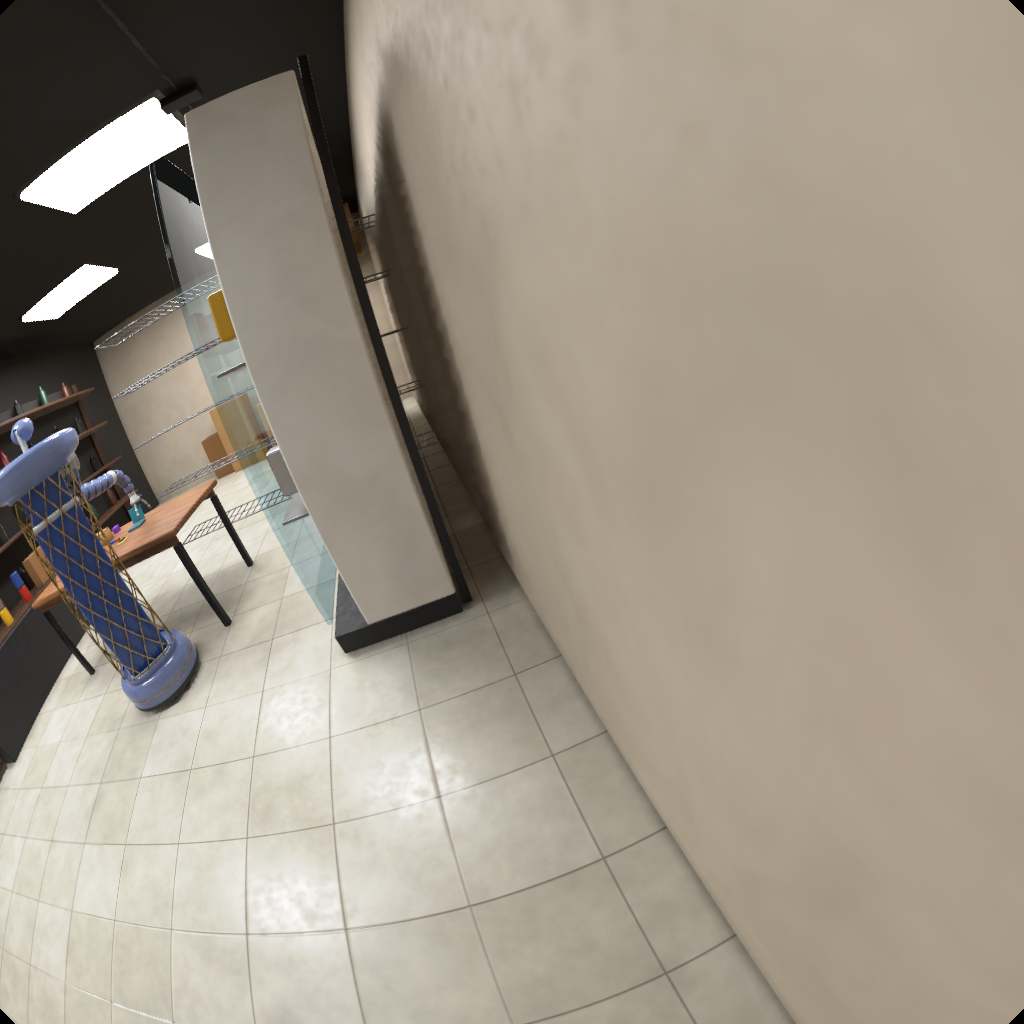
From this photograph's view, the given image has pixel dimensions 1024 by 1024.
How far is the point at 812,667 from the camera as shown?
302 millimetres

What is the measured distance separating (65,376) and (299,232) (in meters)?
6.67

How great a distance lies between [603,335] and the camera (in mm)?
475

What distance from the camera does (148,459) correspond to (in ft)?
18.61

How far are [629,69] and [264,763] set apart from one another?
84.10 inches

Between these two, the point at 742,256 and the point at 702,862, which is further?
the point at 702,862

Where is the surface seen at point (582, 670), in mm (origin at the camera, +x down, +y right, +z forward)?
(517, 230, 1328)

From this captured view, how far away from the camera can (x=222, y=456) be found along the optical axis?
19.154 ft

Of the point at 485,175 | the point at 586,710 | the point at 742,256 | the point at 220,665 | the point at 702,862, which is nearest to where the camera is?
the point at 742,256

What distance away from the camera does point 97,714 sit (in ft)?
5.44

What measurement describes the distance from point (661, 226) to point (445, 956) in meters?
1.52

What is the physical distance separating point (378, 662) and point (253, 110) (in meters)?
2.33

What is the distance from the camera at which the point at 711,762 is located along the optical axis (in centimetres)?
56.1

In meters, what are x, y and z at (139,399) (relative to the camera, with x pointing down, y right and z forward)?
(-1.922, -6.365, 5.229)

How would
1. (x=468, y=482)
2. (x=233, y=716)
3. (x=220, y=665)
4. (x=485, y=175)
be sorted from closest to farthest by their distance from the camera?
(x=485, y=175) < (x=233, y=716) < (x=220, y=665) < (x=468, y=482)

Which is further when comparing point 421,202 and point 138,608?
point 138,608

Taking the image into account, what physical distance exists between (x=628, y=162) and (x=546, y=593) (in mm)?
1318

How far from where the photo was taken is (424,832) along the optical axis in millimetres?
1069

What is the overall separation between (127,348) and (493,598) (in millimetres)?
7640

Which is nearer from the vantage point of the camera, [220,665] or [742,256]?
[742,256]

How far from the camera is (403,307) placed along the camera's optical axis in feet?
9.82

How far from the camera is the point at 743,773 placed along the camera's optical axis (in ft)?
1.52

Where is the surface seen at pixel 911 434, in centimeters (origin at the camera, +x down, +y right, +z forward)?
(-4.4, 22.4, 16.5)
